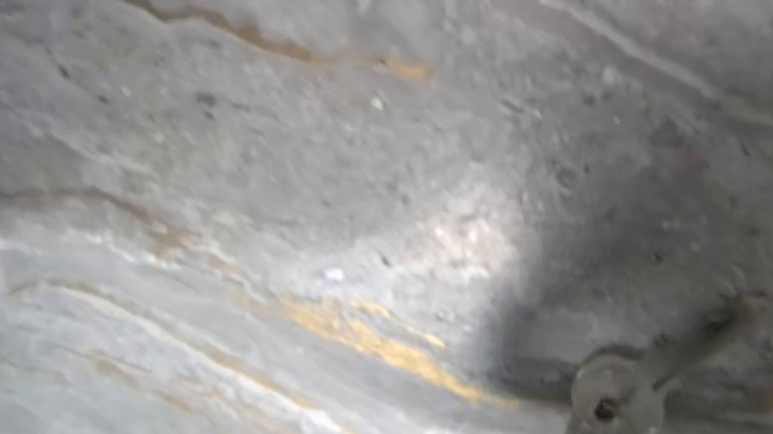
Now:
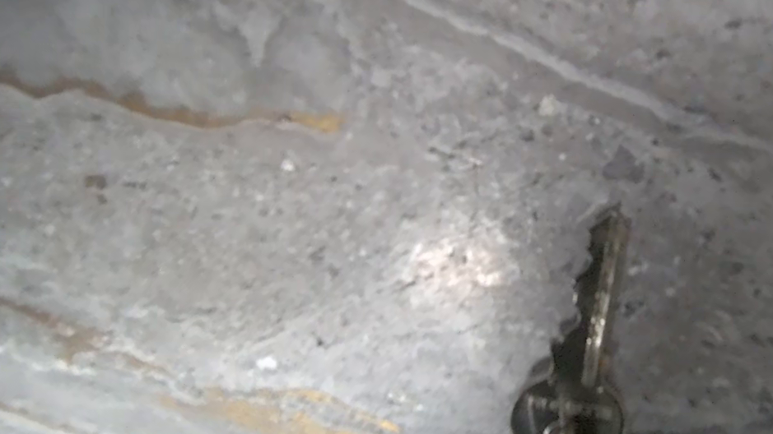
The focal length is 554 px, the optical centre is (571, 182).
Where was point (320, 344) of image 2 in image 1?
[384, 263]
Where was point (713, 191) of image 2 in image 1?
[742, 163]
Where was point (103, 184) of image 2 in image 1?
[212, 102]
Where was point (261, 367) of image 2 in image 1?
[329, 277]
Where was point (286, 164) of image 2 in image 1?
[375, 102]
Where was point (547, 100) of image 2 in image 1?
[609, 70]
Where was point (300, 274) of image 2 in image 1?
[375, 200]
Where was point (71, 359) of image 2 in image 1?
[160, 254]
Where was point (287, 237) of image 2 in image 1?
[368, 166]
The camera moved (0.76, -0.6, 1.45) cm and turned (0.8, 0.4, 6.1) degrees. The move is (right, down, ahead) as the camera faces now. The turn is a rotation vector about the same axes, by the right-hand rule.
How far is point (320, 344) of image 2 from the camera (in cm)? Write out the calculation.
In image 1: (384, 263)
Lens distortion: small, but non-square pixels can throw off triangulation
Depth ≈ 9.9 cm
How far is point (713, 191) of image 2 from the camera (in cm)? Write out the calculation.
In image 1: (742, 163)
Lens distortion: small
Without the rotation = (742, 163) rotated by (-0.8, -0.4, -6.1) degrees = (735, 153)
Shift in y = 153 − 191 = -38 px
Pixels from centre = 153 − 182 = -29 px
Depth = (focal length × move down − pixels from centre × move ahead) / shift = (554 × (-0.6) − (-29) × 1.45) / (-38) = (-332.4 − (-42.05)) / (-38) = -290.35 / (-38) = 7.6 cm
